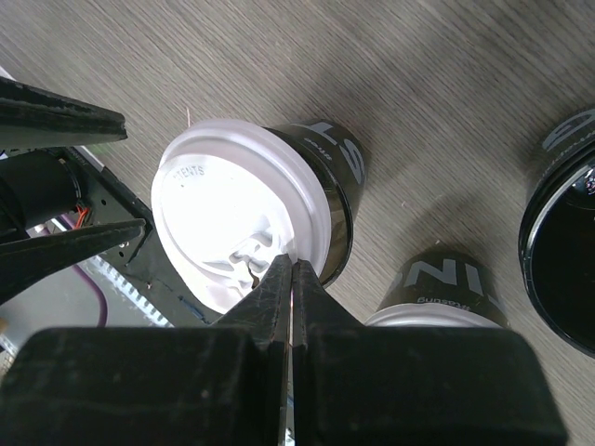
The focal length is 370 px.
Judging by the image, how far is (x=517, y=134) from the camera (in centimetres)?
19.7

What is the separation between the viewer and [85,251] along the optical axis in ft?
0.323

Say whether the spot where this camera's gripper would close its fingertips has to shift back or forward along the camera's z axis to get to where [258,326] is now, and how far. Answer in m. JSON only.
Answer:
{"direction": "back", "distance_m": 0.071}

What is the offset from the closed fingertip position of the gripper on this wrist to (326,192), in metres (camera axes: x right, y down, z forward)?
(0.015, -0.031, 0.007)

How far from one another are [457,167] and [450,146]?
1.4 cm

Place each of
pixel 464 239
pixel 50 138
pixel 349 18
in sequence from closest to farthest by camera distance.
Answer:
1. pixel 50 138
2. pixel 349 18
3. pixel 464 239

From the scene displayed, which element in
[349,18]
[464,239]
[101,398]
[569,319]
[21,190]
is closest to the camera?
[101,398]

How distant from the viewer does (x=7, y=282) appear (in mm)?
79

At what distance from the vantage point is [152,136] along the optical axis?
29.7cm

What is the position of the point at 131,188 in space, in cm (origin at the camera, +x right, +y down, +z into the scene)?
(-15.3, -3.2, 33.2)

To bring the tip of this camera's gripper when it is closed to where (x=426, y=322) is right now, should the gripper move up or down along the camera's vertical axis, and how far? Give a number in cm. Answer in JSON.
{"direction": "down", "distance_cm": 2.6}

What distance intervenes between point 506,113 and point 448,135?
0.031m

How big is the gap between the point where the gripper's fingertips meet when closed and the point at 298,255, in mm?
10

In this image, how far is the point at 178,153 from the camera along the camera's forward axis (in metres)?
0.143

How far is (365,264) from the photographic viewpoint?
27.0 centimetres

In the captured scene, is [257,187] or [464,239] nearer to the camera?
[257,187]

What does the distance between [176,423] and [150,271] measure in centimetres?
36.9

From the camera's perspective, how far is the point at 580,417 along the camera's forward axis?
255 mm

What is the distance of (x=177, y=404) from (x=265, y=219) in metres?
0.116

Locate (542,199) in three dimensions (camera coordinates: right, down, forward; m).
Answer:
(0.077, -0.007, 0.114)

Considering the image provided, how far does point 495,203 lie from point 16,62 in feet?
1.330

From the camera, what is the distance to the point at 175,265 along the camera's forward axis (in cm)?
17.5

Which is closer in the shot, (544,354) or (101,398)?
(101,398)

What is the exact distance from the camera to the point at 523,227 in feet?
0.402

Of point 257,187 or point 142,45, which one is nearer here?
point 257,187

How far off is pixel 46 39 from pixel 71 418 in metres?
0.367

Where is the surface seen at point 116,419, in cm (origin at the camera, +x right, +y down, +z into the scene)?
(-1.5, 1.6, 2.9)
